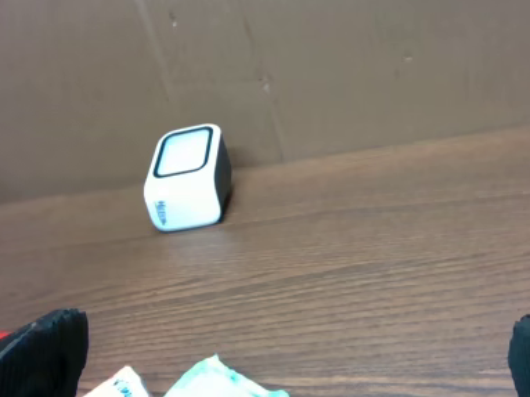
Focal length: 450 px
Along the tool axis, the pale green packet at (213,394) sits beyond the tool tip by 12.5 cm.
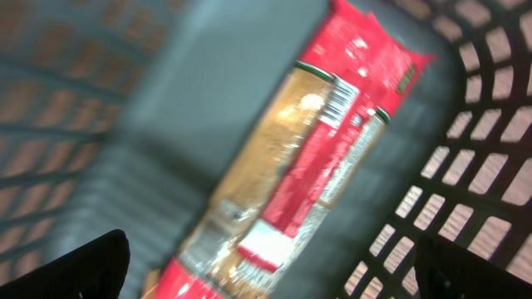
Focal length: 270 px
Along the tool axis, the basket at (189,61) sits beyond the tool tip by 17.2 cm.
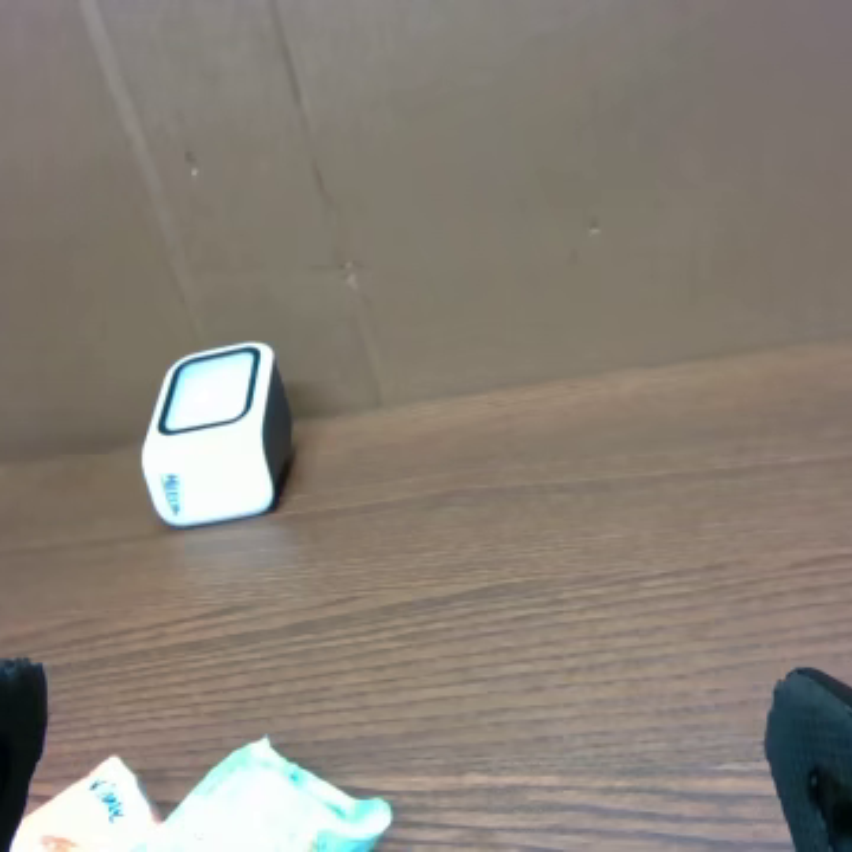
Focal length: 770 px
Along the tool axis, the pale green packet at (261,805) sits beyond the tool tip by 12.5 cm.
